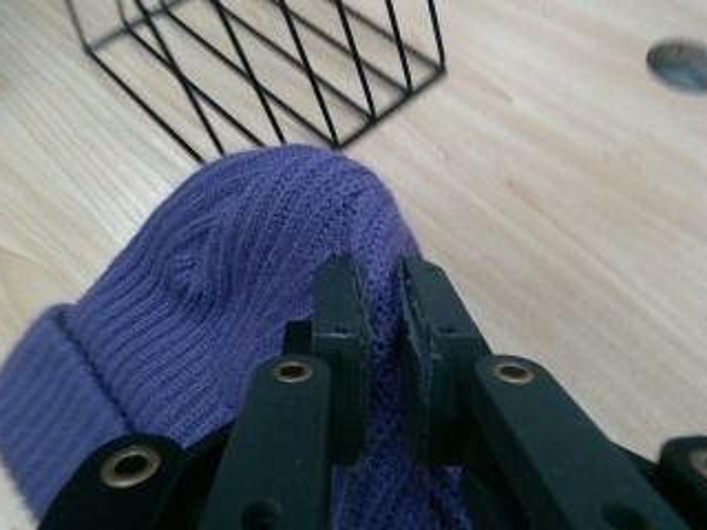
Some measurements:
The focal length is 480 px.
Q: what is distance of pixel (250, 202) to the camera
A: 5.6 in
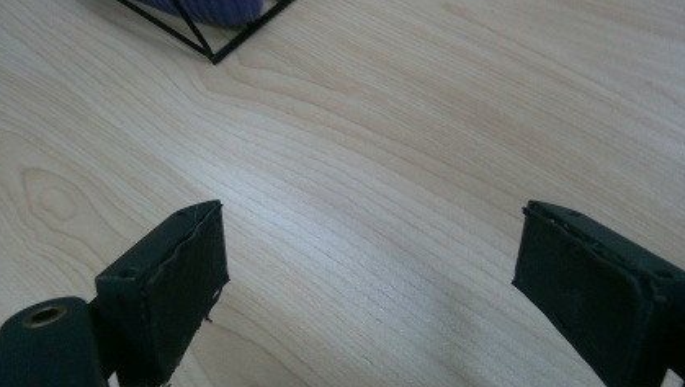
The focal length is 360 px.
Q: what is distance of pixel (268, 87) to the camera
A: 7.8 in
